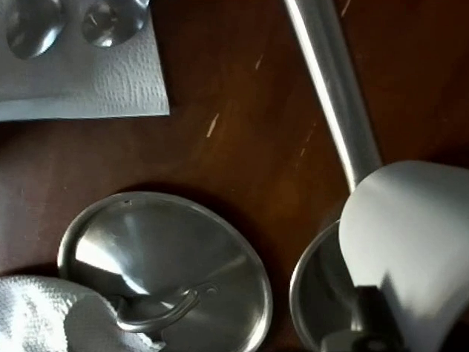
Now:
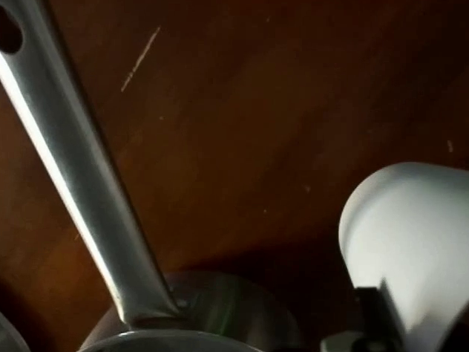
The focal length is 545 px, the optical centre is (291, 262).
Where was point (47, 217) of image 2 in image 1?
[275, 153]
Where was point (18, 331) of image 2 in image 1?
[253, 251]
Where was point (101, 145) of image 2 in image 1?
[348, 62]
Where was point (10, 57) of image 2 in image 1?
[300, 0]
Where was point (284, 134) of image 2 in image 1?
[458, 52]
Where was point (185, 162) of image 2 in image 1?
[378, 90]
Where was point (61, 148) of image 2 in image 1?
[325, 66]
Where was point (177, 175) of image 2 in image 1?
[373, 102]
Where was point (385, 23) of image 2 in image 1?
out of view
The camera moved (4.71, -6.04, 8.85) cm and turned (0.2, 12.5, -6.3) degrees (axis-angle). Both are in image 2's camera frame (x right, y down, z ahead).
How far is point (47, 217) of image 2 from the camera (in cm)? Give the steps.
In image 1: (275, 153)
Lens distortion: small
Without the rotation = (275, 153) rotated by (-0.2, -12.5, 6.3) degrees = (166, 144)
Shift in x = 166 - 47 = 119 px
Pixels from centre = 166 - 291 = -125 px
Depth = (focal length * move right - pixels from centre * move ahead) / shift = (545 * 4.71 - (-125) * 8.85) / 119 = (2566.95 - (-1106.25)) / 119 = 3673.2 / 119 = 30.9 cm
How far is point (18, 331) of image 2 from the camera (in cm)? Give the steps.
In image 1: (253, 251)
Lens distortion: small
Without the rotation = (253, 251) rotated by (-0.2, -12.5, 6.3) degrees = (131, 242)
Shift in x = 131 - 18 = 113 px
Pixels from centre = 131 - 291 = -160 px
Depth = (focal length * move right - pixels from centre * move ahead) / shift = (545 * 4.71 - (-160) * 8.85) / 113 = (2566.95 - (-1416)) / 113 = 3982.95 / 113 = 35.2 cm
